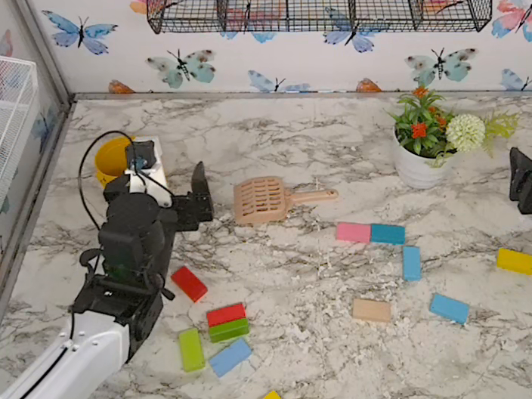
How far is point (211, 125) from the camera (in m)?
1.179
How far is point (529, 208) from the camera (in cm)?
77.0
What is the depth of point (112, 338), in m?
0.575
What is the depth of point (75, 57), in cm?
118.7
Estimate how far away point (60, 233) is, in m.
1.019
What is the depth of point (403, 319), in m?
0.919
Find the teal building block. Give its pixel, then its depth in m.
(454, 309), 0.919 m
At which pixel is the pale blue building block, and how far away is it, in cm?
(230, 357), 87.6 cm
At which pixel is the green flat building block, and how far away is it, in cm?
(236, 327), 87.8 cm
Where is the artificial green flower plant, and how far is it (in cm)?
(424, 131), 96.7 cm
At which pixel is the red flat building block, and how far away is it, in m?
(233, 311), 0.927 m
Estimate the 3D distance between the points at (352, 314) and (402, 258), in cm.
13.6
